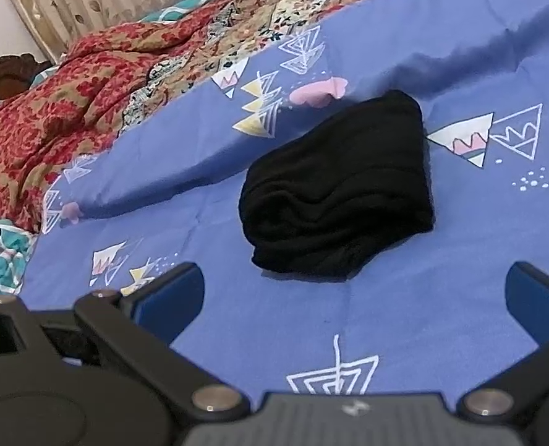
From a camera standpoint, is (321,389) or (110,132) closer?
(321,389)

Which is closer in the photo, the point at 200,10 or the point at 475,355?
the point at 475,355

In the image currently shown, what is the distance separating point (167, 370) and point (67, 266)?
801 mm

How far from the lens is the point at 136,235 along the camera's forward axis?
737 millimetres

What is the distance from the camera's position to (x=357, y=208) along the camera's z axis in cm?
41.4

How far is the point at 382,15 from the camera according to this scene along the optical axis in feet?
2.004

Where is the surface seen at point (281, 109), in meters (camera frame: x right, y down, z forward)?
(0.008, -0.158, 0.632)

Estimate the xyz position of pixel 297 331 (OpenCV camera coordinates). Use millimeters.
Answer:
(19, 101, 421)

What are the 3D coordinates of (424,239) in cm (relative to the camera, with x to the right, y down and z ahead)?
(13.8, 1.7, 41.6)

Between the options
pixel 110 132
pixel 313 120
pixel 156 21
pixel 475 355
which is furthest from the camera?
pixel 156 21

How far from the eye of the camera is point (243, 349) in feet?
1.440

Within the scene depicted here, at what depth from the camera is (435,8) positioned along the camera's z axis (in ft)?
1.876

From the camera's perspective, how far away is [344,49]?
621 millimetres

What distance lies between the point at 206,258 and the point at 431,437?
544 mm

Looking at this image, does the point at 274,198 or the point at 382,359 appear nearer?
the point at 382,359

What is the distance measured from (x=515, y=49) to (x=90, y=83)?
3.029ft

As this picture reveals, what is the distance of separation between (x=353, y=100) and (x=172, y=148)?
0.333m

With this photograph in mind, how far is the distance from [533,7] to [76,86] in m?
0.988

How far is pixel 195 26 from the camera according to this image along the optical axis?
1.165 metres

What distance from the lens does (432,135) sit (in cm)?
51.4

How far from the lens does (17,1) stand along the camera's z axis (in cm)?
136.7

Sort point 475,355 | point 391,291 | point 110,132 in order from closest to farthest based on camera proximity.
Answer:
1. point 475,355
2. point 391,291
3. point 110,132

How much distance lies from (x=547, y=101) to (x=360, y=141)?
226 millimetres
